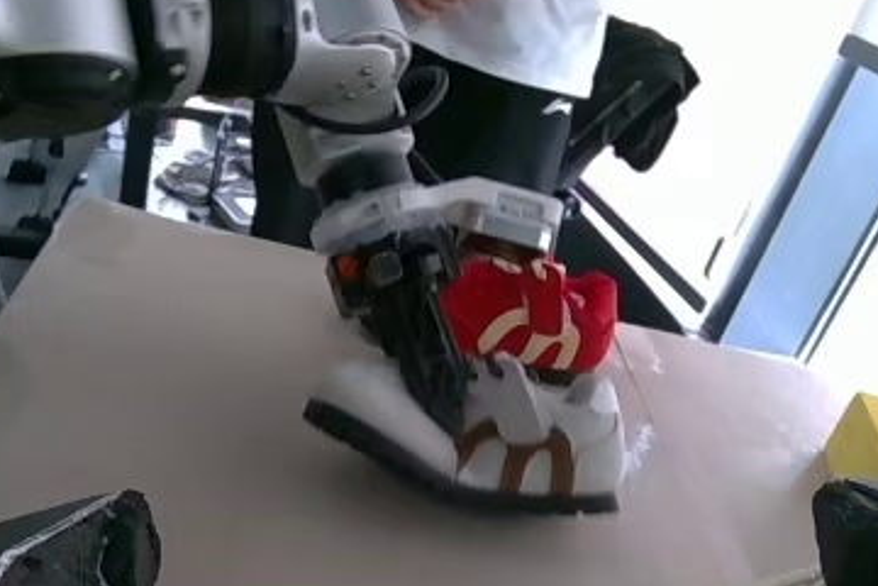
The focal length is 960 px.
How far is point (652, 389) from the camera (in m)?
0.635
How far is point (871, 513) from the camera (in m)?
0.093
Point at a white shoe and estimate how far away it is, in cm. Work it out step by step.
Position in the image: (537, 450)
Opposite edges: (315, 425), (622, 439)
Size in the image = sqrt((622 - 315)^2 + (439 - 425)^2) = 307 px
Real size ≈ 15.0 cm
Depth = focal length * real size / size in the image = 960 * 15.0 / 307 = 46.9 cm
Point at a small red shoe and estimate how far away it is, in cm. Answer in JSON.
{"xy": [532, 313], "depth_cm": 54.6}
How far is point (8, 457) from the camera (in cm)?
41.5
